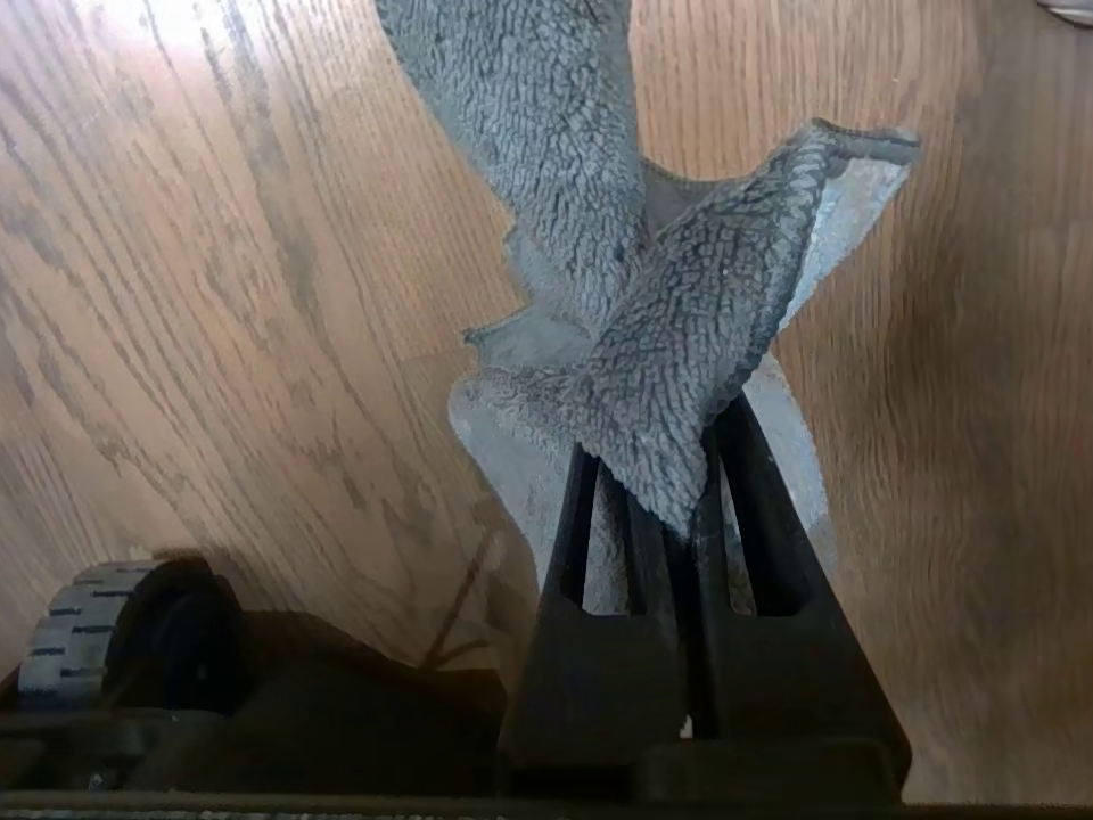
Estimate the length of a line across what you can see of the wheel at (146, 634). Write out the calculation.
True size ≈ 12.6 cm
Endpoints: (34, 633), (239, 636)
Apparent size = √((239 - 34)² + (636 - 633)²) = 205 px
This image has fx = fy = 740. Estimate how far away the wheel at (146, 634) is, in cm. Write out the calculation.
Depth = focal length × true size / apparent size = 740 × 12.6 / 205 = 45.5 cm
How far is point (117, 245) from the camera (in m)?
0.442
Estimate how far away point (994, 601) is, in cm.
53.3
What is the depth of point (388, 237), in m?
0.438
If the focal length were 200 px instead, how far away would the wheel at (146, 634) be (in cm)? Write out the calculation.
Depth = focal length × true size / apparent size = 200 × 12.6 / 205 = 12.3 cm
